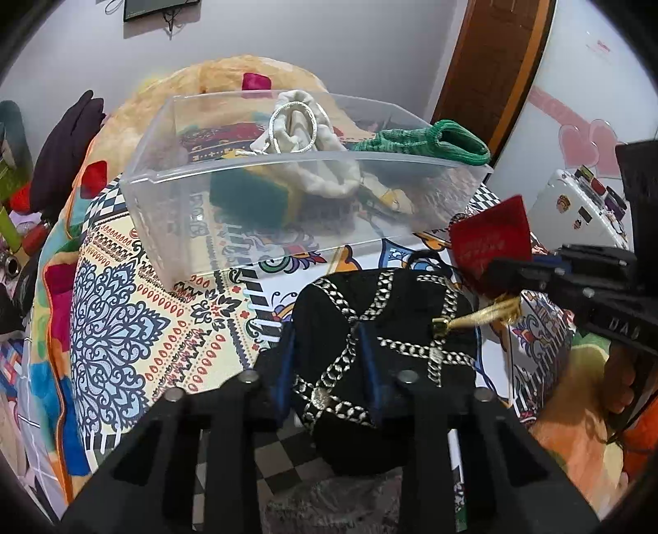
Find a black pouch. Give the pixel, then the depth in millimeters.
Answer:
(395, 325), 126 millimeters

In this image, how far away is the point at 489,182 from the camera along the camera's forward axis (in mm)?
1111

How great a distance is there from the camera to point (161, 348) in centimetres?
10.6

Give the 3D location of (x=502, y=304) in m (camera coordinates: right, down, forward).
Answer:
(0.104, 0.024, 0.126)

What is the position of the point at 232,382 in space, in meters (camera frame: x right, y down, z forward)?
(-0.033, 0.039, 0.074)

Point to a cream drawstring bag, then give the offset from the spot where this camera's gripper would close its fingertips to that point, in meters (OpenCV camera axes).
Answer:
(304,140), offset (-0.016, -0.115, 0.017)

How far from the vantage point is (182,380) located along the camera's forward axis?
99 millimetres

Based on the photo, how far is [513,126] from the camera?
2.780 ft

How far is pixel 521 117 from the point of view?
0.789 m

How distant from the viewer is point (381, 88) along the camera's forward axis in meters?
1.536

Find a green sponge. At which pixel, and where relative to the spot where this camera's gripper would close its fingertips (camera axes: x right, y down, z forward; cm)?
[251,197], offset (-3.6, -6.6, -2.0)

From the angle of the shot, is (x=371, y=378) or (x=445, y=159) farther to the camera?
(x=445, y=159)

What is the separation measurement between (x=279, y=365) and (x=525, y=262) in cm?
14.2

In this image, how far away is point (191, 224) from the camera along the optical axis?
10.6cm

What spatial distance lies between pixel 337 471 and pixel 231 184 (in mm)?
137

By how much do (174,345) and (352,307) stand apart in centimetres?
9.5

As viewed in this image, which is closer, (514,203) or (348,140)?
(514,203)

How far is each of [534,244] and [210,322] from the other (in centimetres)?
38.8

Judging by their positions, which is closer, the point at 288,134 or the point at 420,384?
the point at 420,384

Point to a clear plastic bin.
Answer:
(263, 222)

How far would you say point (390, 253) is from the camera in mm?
185
